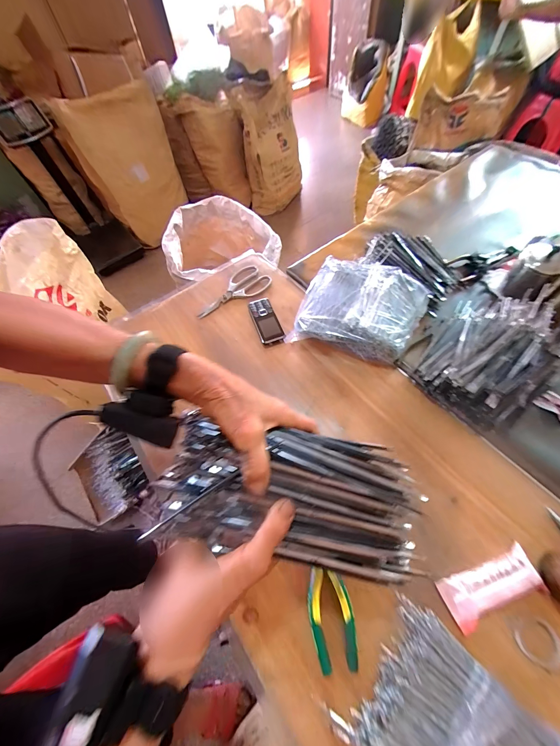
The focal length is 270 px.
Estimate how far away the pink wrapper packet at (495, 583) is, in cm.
35.2
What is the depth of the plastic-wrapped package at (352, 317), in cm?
55.9
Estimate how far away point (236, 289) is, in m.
0.66
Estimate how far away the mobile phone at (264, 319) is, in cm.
60.4
